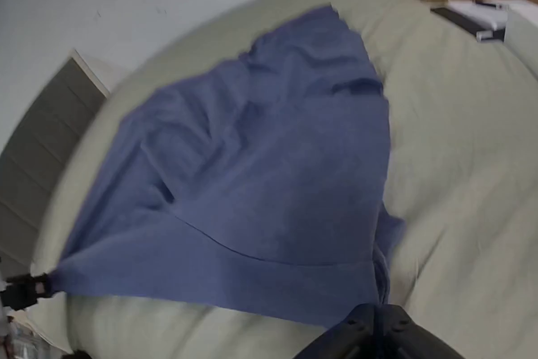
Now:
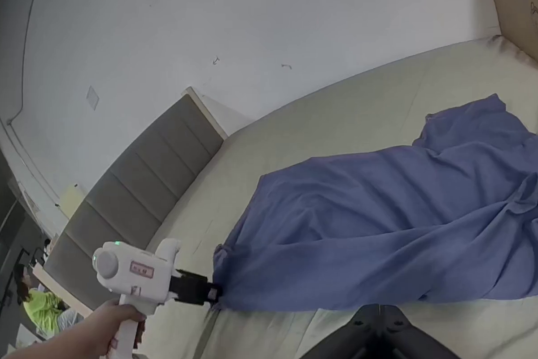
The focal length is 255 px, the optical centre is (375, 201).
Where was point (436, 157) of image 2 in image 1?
[253, 63]
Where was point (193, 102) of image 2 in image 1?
[76, 63]
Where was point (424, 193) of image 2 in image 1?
[232, 97]
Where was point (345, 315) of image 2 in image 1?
[153, 219]
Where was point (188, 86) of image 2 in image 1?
[71, 48]
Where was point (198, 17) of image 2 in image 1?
out of view
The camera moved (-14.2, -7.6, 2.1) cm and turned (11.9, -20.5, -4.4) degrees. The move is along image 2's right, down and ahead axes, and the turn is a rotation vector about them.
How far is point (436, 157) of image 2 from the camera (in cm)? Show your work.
Match in image 1: (253, 63)
Lens distortion: too large to triangulate
Depth by eye ≈ 40.5 cm
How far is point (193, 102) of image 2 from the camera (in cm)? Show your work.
Match in image 1: (76, 63)
Lens distortion: too large to triangulate
Depth by eye ≈ 110.4 cm
